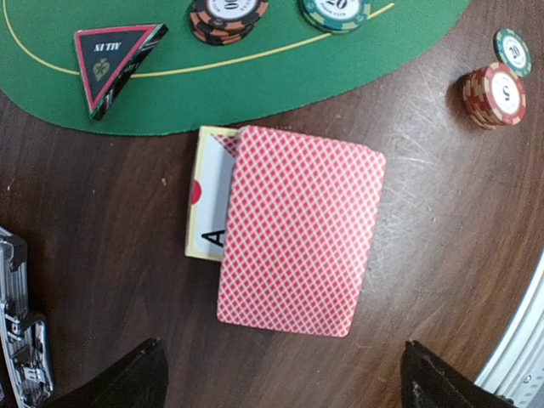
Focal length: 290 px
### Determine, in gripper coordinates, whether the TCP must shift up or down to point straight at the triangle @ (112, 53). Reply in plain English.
To aim directly at the triangle @ (112, 53), the end effector must shift, in its own frame, up.

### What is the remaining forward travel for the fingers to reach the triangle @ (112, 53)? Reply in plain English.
The gripper's remaining advance to be level with the triangle @ (112, 53) is 91 millimeters.

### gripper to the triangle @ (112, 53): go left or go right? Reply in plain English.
To bring the tool in line with the triangle @ (112, 53), nudge it left.

